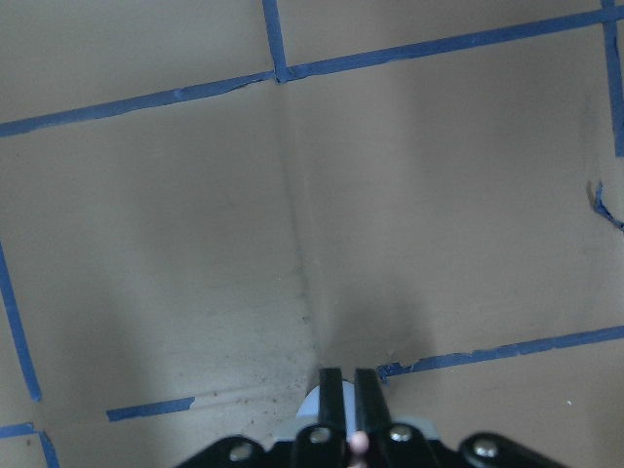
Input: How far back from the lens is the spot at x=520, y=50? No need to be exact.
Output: 0.33 metres
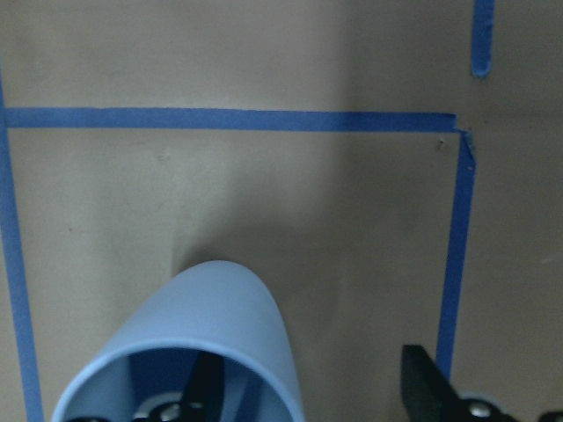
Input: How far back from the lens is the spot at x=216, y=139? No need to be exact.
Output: 0.21 metres
